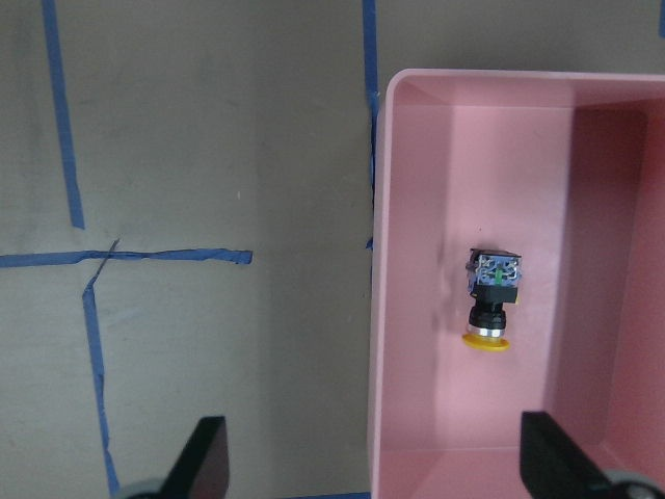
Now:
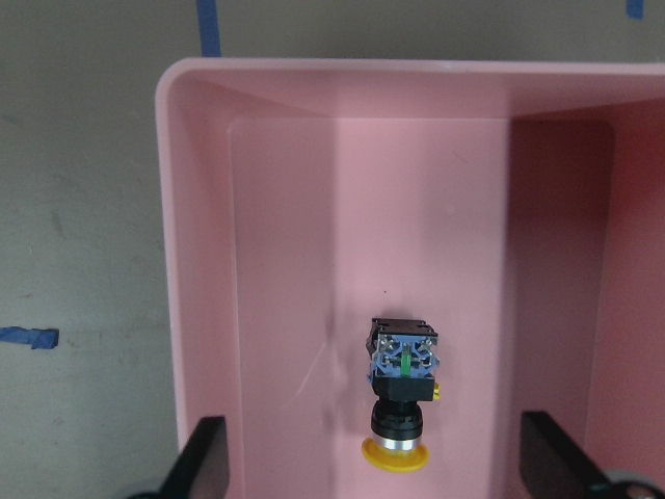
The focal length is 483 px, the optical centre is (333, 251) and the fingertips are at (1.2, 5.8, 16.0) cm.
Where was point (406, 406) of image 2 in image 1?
[497, 306]
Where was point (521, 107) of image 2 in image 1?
[582, 100]
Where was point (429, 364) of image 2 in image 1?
[514, 277]
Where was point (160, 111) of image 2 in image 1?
[389, 103]
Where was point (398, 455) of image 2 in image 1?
[488, 341]
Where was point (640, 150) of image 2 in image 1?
[663, 133]
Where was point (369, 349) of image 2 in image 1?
[469, 269]
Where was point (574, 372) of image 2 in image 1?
[611, 292]
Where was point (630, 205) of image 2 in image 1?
[656, 172]
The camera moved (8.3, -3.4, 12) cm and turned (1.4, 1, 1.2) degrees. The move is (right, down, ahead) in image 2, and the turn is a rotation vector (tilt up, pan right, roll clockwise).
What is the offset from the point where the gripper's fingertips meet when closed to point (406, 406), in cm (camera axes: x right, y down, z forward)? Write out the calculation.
Same point in image 1: (497, 306)
Lens distortion: small
Without the rotation = (497, 306) rotated by (-1.4, -1, -1.2) degrees = (489, 314)
Disparity in y = 314 - 406 = -92 px
Pixels from centre = 314 - 251 = 63 px
Depth = (focal length · move down - pixels from centre · move ahead) / disparity = (483 · (-3.4) - 63 · 12) / (-92) = (-1642.2 - 756) / (-92) = -2398.2 / (-92) = 26.1 cm
Right of the camera = (x - centre x) · depth / focal length = (406 - 333) · 26.1 / 483 = 3.9 cm
Down from the camera = (y - centre y) · depth / focal length = (406 - 251) · 26.1 / 483 = 8.4 cm
From the fingertips = (right, down, depth) - fingertips = (3.9, 8.4, 26.1) - (1.2, 5.8, 16.0) = (2.7, 2.6, 10.1) cm
Would closing now pinch that exact spot? no
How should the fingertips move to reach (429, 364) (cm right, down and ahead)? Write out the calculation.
Same point in image 1: (514, 277)
Lens distortion: small
Without the rotation = (514, 277) rotated by (-1.4, -1, -1.2) degrees = (505, 285)
Disparity in y = 285 - 364 = -79 px
Pixels from centre = 285 - 251 = 34 px
Depth = (focal length · move down - pixels from centre · move ahead) / disparity = (483 · (-3.4) - 34 · 12) / (-79) = (-1642.2 - 408) / (-79) = -2050.2 / (-79) = 26.0 cm
Right of the camera = (x - centre x) · depth / focal length = (429 - 333) · 26.0 / 483 = 5.2 cm
Down from the camera = (y - centre y) · depth / focal length = (364 - 251) · 26.0 / 483 = 6.1 cm
From the fingertips = (right, down, depth) - fingertips = (5.2, 6.1, 26.0) - (1.2, 5.8, 16.0) = (4.0, 0.3, 10.0) cm
Would closing now pinch that exact spot? no
